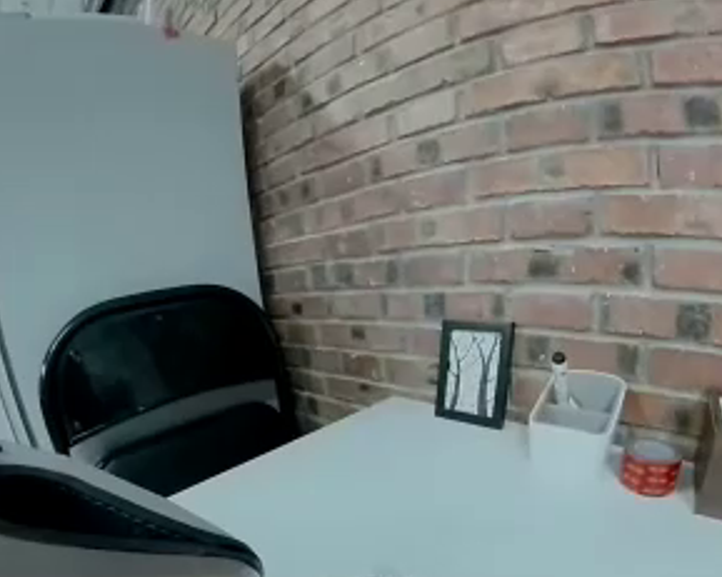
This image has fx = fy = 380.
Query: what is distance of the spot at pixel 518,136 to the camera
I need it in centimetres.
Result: Estimated at 48.2 cm.
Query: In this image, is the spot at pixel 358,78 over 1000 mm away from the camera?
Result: no
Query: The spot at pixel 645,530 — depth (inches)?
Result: That's 9.3 in.
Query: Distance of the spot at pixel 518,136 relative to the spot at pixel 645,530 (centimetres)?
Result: That's roughly 48.2 cm.
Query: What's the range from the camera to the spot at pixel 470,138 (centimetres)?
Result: Around 53.0 cm.
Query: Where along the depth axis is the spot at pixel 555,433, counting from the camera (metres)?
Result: I'd estimate 0.347 m.
